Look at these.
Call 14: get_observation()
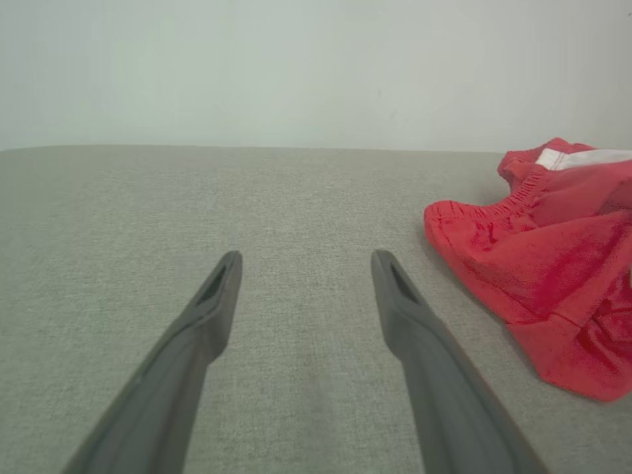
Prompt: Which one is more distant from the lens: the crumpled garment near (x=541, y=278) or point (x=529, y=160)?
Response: Point (x=529, y=160) is more distant.

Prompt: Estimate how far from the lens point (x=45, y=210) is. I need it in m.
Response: Point (x=45, y=210) sits about 0.258 m away.

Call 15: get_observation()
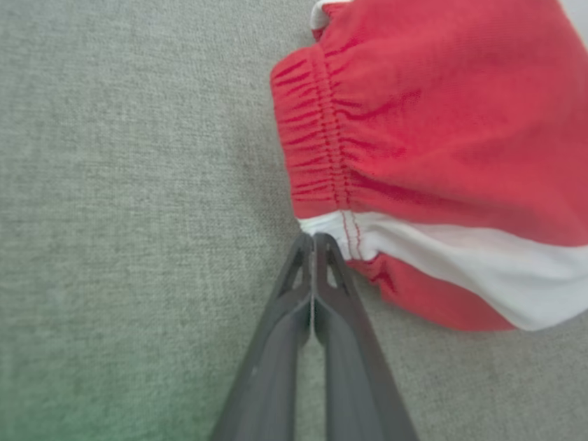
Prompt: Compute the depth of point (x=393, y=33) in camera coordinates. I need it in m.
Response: Depth: 0.087 m.

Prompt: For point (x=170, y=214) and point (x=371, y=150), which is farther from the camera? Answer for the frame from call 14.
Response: Probably point (x=371, y=150).

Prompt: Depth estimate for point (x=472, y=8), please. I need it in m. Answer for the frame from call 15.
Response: I'd estimate 0.082 m.

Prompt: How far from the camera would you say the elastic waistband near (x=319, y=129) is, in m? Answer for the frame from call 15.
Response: I'd say 0.091 m.

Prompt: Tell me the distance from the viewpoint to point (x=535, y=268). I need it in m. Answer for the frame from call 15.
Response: 0.096 m from the camera.

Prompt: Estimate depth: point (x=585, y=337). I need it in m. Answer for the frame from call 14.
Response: Maybe 0.190 m.

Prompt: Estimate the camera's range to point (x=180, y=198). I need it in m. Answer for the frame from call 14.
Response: I'd estimate 0.282 m.

